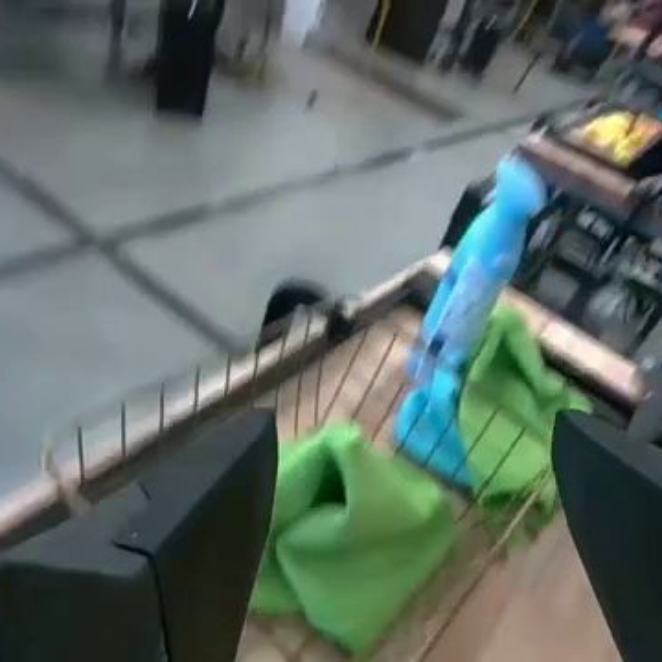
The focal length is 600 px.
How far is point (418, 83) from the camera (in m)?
5.12
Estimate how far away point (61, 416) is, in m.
1.51
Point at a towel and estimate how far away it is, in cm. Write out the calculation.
Position in the image: (361, 526)
Opposite edges: (314, 625), (386, 454)
Apparent size = √((386 − 314)² + (625 − 454)²) = 186 px
Physical size ≈ 12.3 cm
Depth = focal length × physical size ÷ apparent size = 600 × 12.3 ÷ 186 = 39.7 cm
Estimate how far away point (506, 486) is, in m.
0.47
